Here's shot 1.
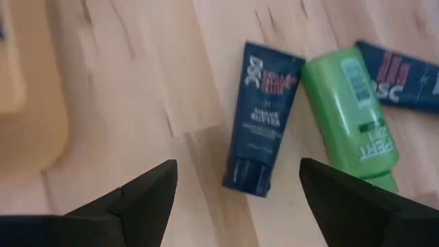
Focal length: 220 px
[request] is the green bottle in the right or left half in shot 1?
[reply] right
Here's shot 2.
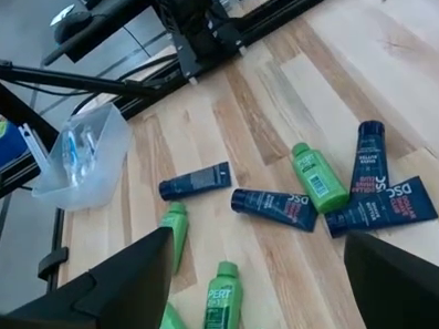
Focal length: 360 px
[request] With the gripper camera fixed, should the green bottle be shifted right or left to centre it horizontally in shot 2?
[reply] left
